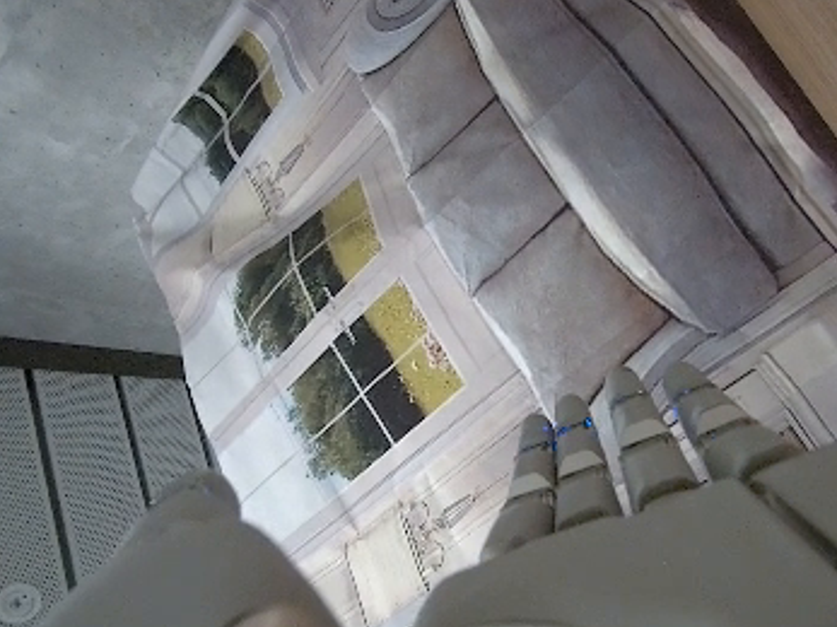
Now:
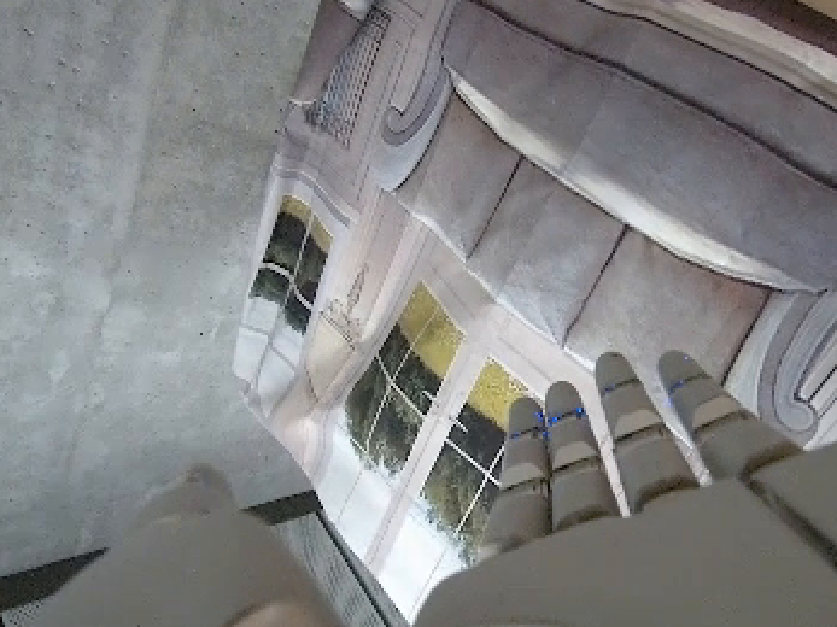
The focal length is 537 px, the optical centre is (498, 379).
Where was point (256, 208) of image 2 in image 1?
[210, 30]
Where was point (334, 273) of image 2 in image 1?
[272, 134]
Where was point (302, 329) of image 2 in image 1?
[221, 178]
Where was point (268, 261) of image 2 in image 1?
[206, 92]
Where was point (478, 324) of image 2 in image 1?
[400, 242]
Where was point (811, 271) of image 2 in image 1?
[710, 312]
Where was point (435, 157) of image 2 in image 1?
[412, 60]
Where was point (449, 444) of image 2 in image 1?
[333, 350]
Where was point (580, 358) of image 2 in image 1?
[485, 313]
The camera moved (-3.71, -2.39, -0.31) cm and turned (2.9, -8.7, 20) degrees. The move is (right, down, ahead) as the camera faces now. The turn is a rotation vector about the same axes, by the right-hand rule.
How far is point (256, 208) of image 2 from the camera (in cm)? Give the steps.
Same point in image 1: (210, 30)
Lens distortion: small, but non-square pixels can throw off triangulation
Depth: about 103.4 cm
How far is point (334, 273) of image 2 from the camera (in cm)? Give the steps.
Same point in image 1: (272, 134)
Lens distortion: small, but non-square pixels can throw off triangulation
Depth: about 91.6 cm
